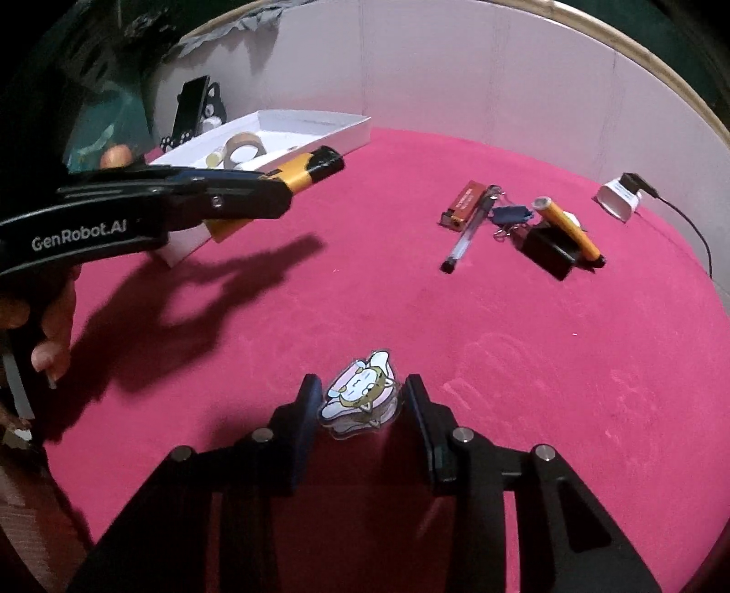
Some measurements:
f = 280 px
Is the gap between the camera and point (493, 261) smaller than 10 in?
yes
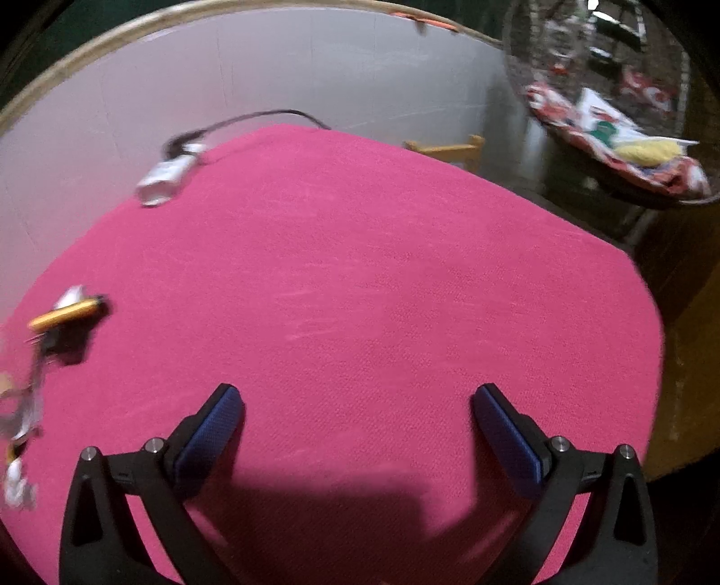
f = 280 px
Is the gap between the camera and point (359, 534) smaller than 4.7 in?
yes
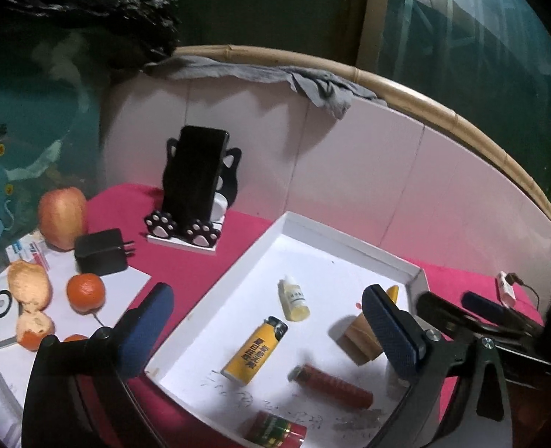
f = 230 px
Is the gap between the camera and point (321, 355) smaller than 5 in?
no
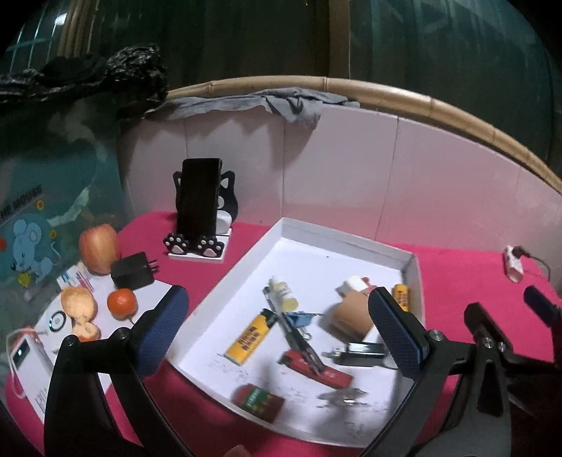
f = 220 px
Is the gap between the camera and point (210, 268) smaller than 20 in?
yes
